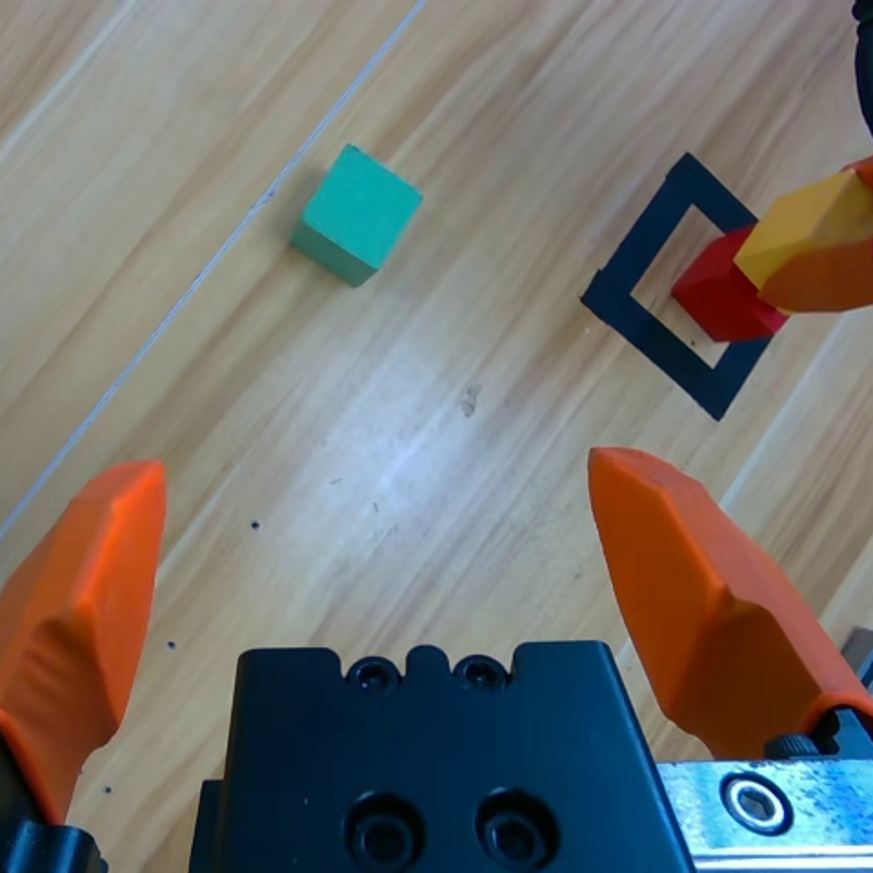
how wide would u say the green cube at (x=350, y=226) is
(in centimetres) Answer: Looks like 3.9 cm.
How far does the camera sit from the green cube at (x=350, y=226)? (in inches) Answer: Looks like 11.9 in.
